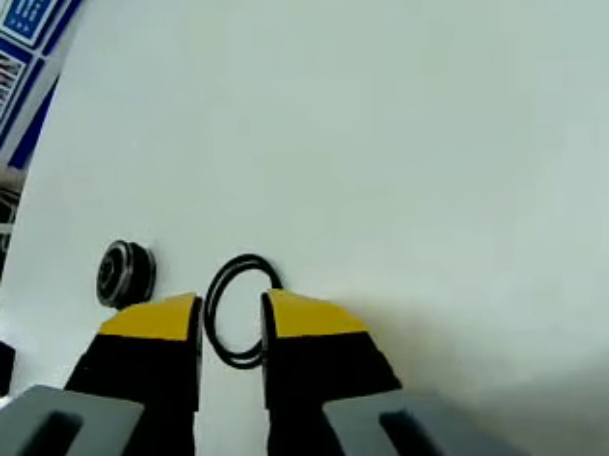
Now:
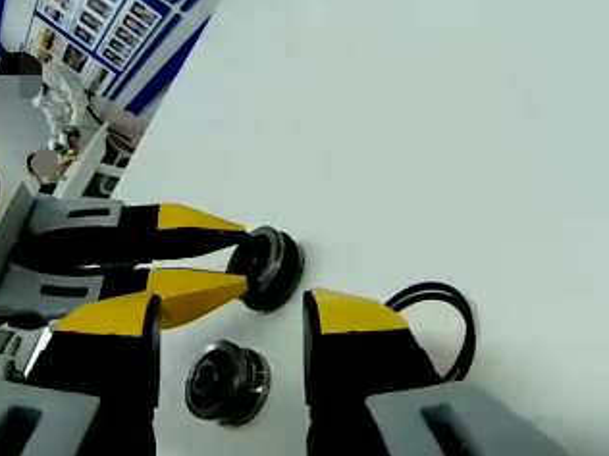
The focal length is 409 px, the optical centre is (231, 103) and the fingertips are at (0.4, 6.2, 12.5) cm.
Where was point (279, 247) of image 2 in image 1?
[129, 255]
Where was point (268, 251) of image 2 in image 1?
[121, 260]
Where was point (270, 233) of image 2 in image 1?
[121, 245]
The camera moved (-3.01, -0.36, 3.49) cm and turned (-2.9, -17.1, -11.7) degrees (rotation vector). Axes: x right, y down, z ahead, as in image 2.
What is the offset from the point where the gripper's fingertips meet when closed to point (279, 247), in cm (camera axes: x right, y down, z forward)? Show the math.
In image 1: (129, 255)
Lens distortion: too large to triangulate
Depth ≈ 18.7 cm
Right of the camera ≈ 2.3 cm
Down from the camera ≈ 7.0 cm
Offset = (right, down, depth) - fingertips = (2.3, 7.0, 18.7) - (0.4, 6.2, 12.5) = (1.9, 0.8, 6.2) cm
If I closed now, would that point be between the fingertips? no
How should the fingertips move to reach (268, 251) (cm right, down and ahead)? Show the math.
In image 1: (121, 260)
Lens distortion: too large to triangulate
Depth ≈ 19.0 cm
Right of the camera ≈ 1.8 cm
Down from the camera ≈ 7.2 cm
Offset = (right, down, depth) - fingertips = (1.8, 7.2, 19.0) - (0.4, 6.2, 12.5) = (1.4, 1.0, 6.5) cm
If I closed now, would that point be between the fingertips? no
